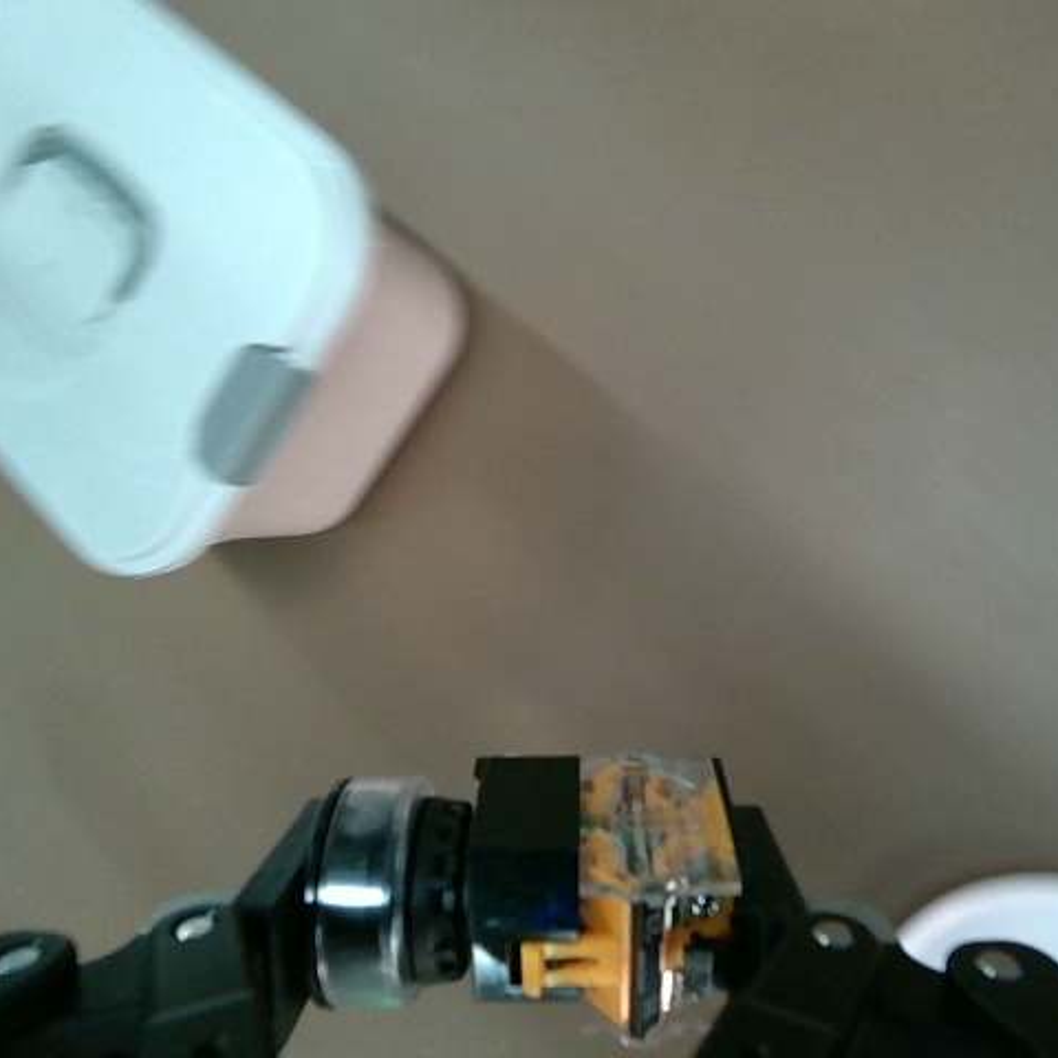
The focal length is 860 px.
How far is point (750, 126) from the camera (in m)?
0.469
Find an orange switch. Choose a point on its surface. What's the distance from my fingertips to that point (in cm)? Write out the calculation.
Where the fingertips would meet: pixel (542, 843), depth ≈ 16.4 cm
Orange switch: pixel (605, 882), depth ≈ 12.4 cm
Forward = object depth - fingertip depth = 12.4 - 16.4 = -4.0 cm
Right of the fingertips ≈ 1.2 cm
Down from the fingertips ≈ -0.9 cm
Straight-line distance = √(forward² + right² + down²) = √((-4.0)² + 1.2² + (-0.9)²) = 4.3 cm
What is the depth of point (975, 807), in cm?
41.1
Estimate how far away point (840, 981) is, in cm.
10.2
